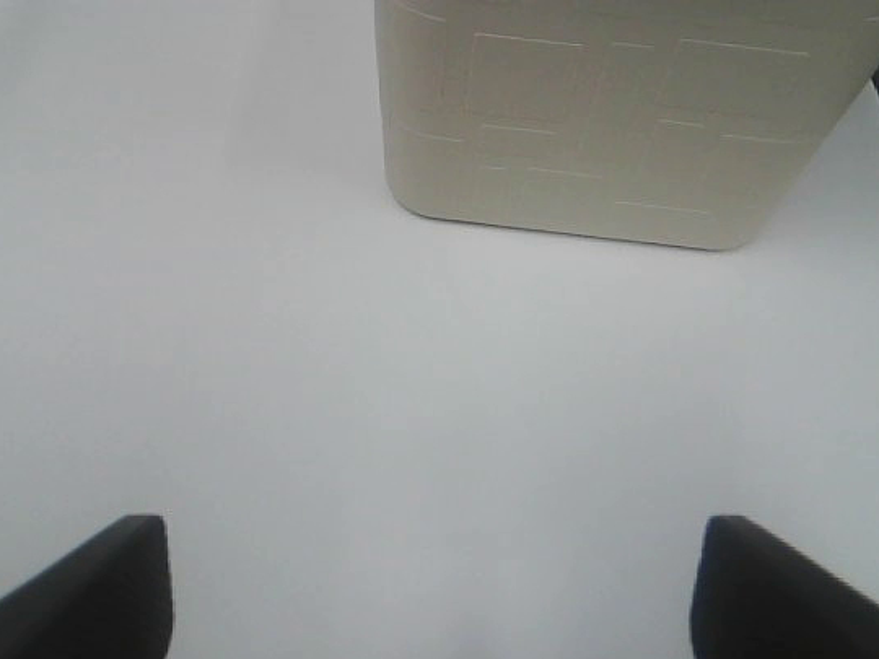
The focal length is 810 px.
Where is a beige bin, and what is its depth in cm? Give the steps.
Position in the image: (629, 114)
Edges: (383, 125), (835, 125)
Span in pixels = 835 - 383 = 452 px
Real span ~ 21.5 cm
Distance from the camera = focal length * real span / span in pixels = 810 * 21.5 / 452 = 38.5 cm
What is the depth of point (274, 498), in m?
0.368
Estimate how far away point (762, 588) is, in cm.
10.0
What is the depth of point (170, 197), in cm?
48.0
